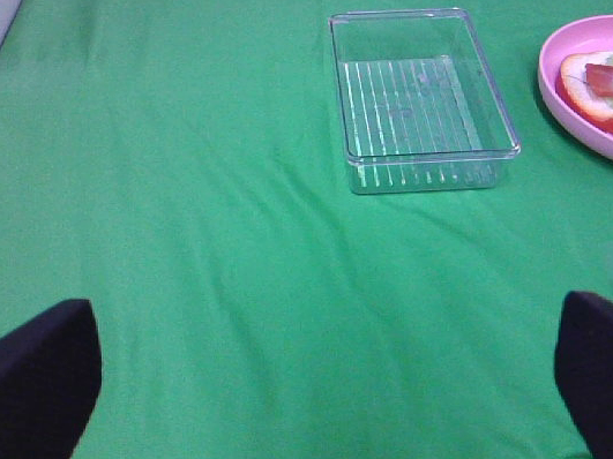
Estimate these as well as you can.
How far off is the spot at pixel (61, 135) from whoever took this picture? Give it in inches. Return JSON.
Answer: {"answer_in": 20.0}
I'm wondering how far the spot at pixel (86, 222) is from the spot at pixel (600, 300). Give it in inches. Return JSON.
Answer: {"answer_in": 16.1}
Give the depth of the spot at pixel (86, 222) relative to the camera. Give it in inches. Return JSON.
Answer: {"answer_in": 17.8}
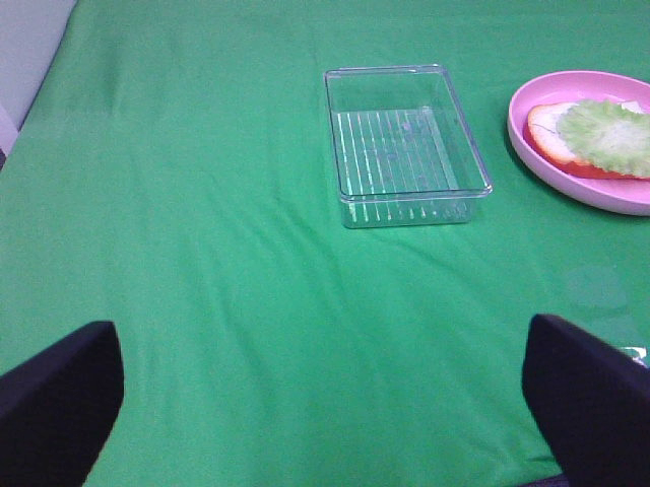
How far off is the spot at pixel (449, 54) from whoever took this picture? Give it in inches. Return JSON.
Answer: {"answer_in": 25.8}
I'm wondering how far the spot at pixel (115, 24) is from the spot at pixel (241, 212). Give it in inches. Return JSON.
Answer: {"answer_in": 15.5}
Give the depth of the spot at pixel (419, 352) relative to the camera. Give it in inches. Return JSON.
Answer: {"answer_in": 15.3}
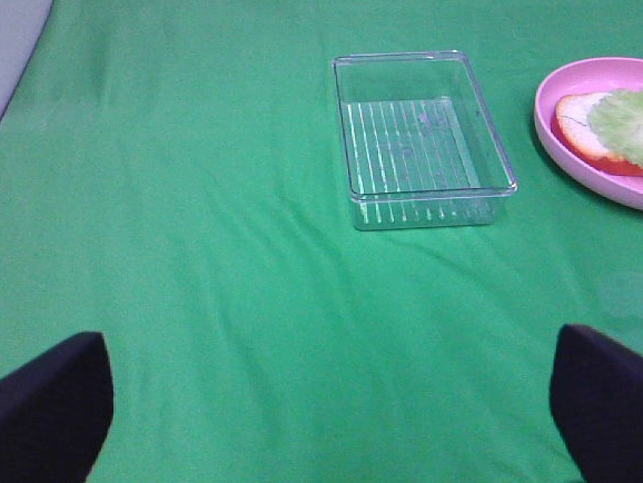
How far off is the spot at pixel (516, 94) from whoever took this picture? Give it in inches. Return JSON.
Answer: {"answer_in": 22.8}
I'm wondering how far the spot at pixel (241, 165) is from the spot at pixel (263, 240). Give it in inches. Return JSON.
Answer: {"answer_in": 3.7}
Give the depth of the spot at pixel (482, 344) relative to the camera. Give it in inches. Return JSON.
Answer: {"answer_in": 15.7}
